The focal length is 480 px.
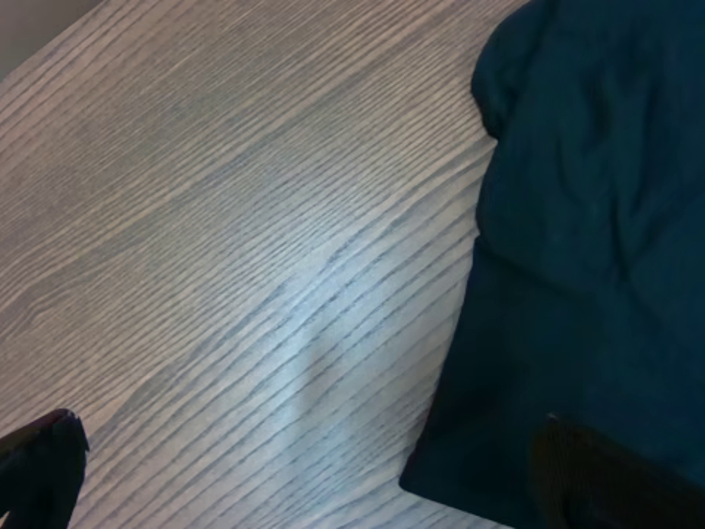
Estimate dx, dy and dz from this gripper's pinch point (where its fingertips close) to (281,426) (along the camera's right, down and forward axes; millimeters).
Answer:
(-35, 65, 195)

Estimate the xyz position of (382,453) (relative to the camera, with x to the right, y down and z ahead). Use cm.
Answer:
(1.7, 11.1, 28.4)

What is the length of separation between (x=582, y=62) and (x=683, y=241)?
116 millimetres

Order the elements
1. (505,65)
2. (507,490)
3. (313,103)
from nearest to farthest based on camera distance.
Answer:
1. (507,490)
2. (505,65)
3. (313,103)

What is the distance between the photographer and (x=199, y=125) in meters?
0.320

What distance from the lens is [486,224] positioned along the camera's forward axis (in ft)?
0.935

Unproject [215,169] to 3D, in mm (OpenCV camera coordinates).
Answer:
(-93, -64, 314)

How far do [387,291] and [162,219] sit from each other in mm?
157

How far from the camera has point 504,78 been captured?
289mm

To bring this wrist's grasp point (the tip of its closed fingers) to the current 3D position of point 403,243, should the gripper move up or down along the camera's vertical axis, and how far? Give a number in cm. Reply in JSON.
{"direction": "up", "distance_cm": 4.8}

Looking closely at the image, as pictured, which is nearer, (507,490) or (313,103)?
(507,490)

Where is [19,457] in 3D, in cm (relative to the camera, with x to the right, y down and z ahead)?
(-5.2, 3.0, 7.0)

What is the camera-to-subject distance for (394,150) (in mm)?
309

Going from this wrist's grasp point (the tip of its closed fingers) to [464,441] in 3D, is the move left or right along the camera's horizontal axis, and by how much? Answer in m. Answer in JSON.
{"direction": "right", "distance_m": 0.072}

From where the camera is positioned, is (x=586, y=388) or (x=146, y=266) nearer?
(x=586, y=388)

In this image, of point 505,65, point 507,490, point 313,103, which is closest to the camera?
point 507,490

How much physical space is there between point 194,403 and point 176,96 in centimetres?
21.0

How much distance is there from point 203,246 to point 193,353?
0.230 ft

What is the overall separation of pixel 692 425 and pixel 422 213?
0.182 metres

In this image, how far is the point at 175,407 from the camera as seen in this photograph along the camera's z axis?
0.294 metres

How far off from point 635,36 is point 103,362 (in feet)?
1.260

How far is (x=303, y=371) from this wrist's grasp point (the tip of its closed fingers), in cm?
20.2

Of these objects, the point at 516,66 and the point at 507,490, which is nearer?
the point at 507,490

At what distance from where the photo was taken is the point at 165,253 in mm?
308

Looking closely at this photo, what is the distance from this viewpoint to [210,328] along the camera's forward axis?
300mm

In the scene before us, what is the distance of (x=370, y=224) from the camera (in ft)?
0.994

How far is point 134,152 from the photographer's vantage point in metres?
0.320
